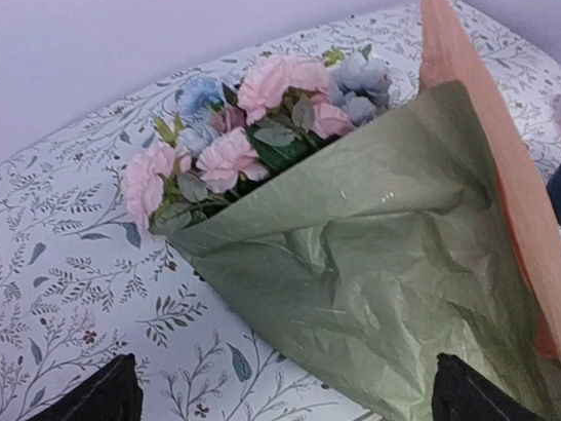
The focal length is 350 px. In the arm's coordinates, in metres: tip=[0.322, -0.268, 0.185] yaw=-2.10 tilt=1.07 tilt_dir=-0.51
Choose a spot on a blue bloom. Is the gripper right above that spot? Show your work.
Blue bloom: at (202, 89)
Going straight down, the gripper lands at: (297, 404)
Error right in the image: about -0.111 m
Error up in the image: about 0.346 m
Image right, in the arm's axes = (cos(yaw), sin(yaw)) = (cos(-2.10), sin(-2.10)) = (-0.505, -0.863)
Image up, in the arm's axes = (-sin(yaw), cos(yaw)) = (0.863, -0.505)
Move = error right * image right + error up * image up = -0.111 * (-0.505, -0.863) + 0.346 * (0.863, -0.505) = (0.355, -0.079) m
New position = tip + move = (0.322, -0.268) + (0.355, -0.079) = (0.677, -0.347) m
Length of the move = sqrt(0.355^2 + (-0.079)^2) = 0.364 m
Lined up (within 0.02 m)? 0.364 >= 0.02, so no
